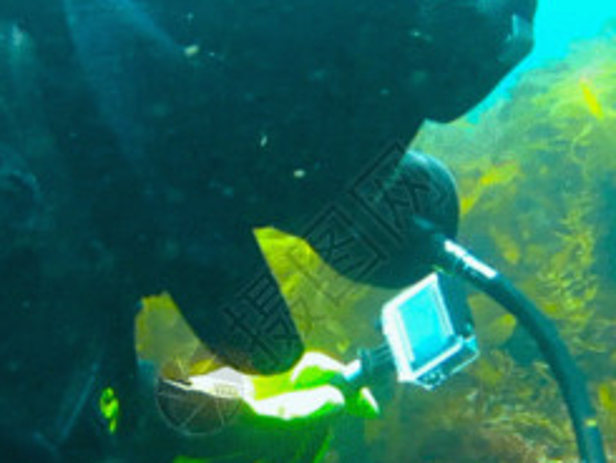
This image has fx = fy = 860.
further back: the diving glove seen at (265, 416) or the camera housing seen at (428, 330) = diving glove
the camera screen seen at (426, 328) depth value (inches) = 23.0
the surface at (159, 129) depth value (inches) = 17.0
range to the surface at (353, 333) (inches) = 41.5
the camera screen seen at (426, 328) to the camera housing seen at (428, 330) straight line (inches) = 0.1
